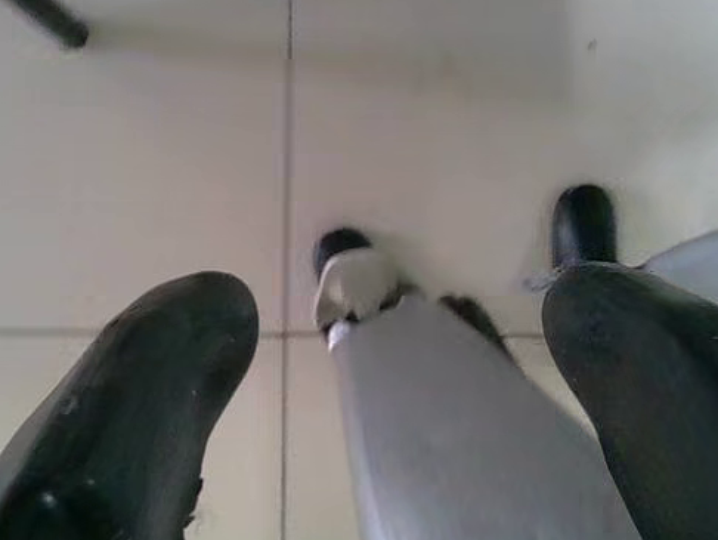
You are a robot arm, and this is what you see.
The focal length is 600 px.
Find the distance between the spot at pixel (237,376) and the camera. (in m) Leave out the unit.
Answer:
0.096
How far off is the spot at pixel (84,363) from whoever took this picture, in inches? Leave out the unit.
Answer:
2.7
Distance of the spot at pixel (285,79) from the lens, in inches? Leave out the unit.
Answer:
24.3
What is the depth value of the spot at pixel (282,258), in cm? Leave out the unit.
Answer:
62.0
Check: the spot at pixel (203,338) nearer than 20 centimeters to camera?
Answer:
yes
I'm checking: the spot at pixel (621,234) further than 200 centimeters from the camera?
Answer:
no
